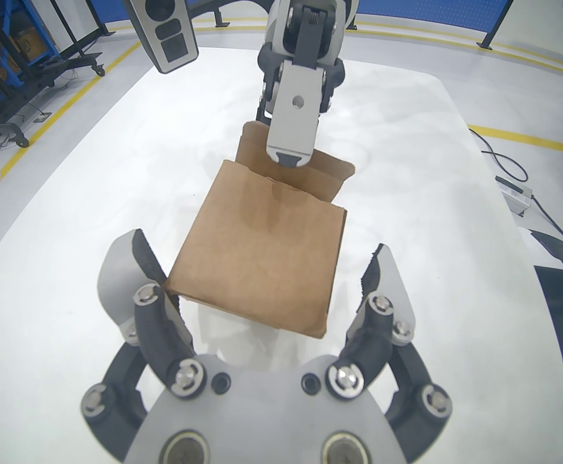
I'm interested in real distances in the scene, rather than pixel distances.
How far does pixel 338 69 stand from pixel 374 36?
9.844ft

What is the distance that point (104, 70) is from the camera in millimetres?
1763

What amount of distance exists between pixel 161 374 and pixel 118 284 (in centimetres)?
4.0

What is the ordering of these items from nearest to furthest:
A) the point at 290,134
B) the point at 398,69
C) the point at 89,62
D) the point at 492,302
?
1. the point at 290,134
2. the point at 492,302
3. the point at 398,69
4. the point at 89,62

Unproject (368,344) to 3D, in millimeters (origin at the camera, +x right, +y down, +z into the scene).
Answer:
(34, 37, 70)

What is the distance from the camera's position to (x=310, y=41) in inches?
3.84

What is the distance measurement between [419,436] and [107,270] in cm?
11.9

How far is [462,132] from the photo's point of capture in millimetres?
318

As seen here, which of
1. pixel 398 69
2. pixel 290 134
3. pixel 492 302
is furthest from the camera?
pixel 398 69

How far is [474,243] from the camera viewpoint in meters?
0.22

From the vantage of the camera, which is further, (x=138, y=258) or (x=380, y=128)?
(x=380, y=128)

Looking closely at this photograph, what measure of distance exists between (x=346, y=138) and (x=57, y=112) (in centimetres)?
229.9

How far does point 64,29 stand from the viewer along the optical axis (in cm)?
190.3

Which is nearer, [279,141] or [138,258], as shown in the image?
[138,258]

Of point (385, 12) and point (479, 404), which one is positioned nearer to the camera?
point (479, 404)

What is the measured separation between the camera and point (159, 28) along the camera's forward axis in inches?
4.68

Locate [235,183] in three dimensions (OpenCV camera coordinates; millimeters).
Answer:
(-21, -34, 135)

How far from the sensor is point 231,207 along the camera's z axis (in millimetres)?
130

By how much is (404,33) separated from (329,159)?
3.22 m

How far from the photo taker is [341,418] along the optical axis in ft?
0.17

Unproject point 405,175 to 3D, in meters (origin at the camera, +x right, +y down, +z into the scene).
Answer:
(0.179, -0.079, 0.268)

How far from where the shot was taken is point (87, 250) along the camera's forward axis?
0.21m

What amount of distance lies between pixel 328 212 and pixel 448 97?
0.45m
